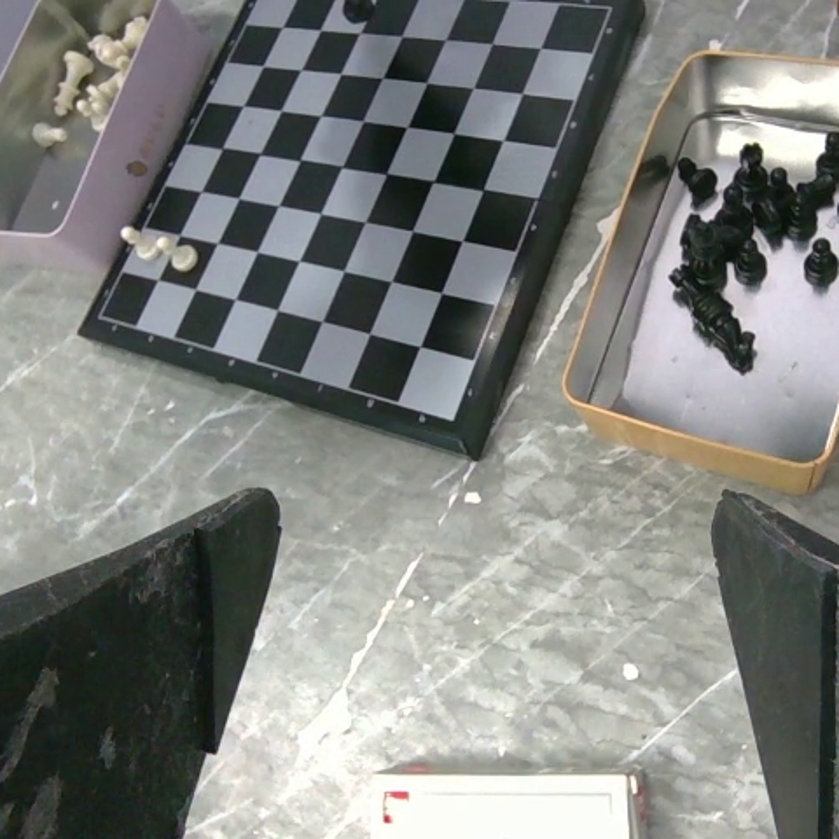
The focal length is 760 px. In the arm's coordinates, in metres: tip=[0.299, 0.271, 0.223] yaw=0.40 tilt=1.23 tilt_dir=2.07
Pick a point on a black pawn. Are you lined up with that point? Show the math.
Black pawn: pixel (820, 266)
Where the gripper would land if it went straight down: (640, 613)
Gap right in the image ≈ 0.094 m
Gap up in the image ≈ 0.157 m
Image right, in the arm's axes = (cos(yaw), sin(yaw)) = (cos(0.40), sin(0.40)) = (0.921, 0.389)
Image up, in the arm's axes = (-sin(yaw), cos(yaw)) = (-0.389, 0.921)
Move = gap right × image right + gap up × image up = 0.094 × (0.921, 0.389) + 0.157 × (-0.389, 0.921) = (0.026, 0.181) m
New position = tip + move = (0.299, 0.271) + (0.026, 0.181) = (0.325, 0.452) m
Distance to move = √(0.026² + 0.181²) = 0.183 m
Lined up (within 0.02 m)? 0.183 ≥ 0.02, so no
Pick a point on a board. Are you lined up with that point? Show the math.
Board: pixel (367, 184)
Where the gripper would land if it went straight down: (640, 613)
Gap right in the image ≈ -0.144 m
Gap up in the image ≈ 0.244 m
Image right, in the arm's axes = (cos(yaw), sin(yaw)) = (cos(0.40), sin(0.40)) = (0.921, 0.389)
Image up, in the arm's axes = (-sin(yaw), cos(yaw)) = (-0.389, 0.921)
Move = gap right × image right + gap up × image up = -0.144 × (0.921, 0.389) + 0.244 × (-0.389, 0.921) = (-0.228, 0.169) m
New position = tip + move = (0.299, 0.271) + (-0.228, 0.169) = (0.071, 0.440) m
Distance to move = √((-0.228)² + 0.169²) = 0.284 m
Lined up (within 0.02 m)? 0.284 ≥ 0.02, so no
